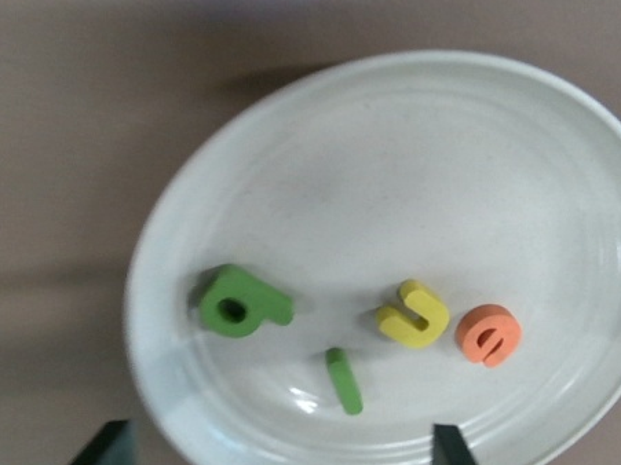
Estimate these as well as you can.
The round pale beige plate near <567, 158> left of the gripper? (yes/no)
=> no
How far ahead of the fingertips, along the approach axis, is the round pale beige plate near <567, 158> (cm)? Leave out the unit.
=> 3.2
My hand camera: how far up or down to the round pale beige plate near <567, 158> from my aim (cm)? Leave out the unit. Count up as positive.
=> 8.7
